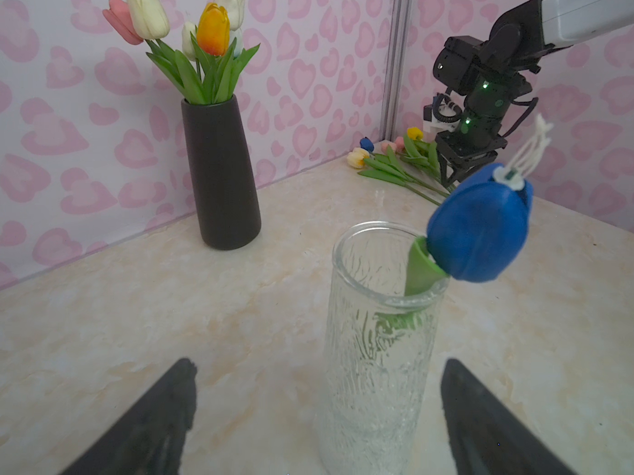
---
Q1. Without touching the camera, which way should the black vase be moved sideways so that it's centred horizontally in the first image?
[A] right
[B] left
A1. A

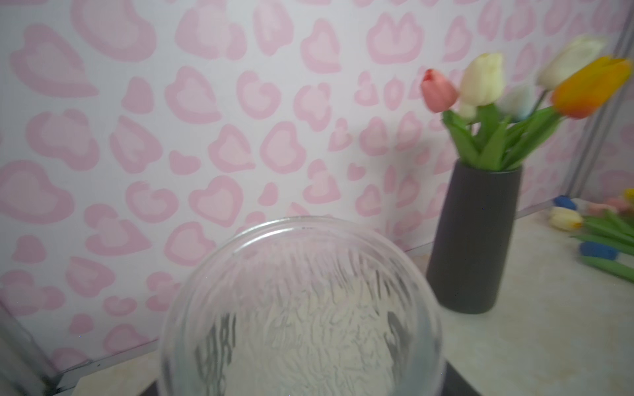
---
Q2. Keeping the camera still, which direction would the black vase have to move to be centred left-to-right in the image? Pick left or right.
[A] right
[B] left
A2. B

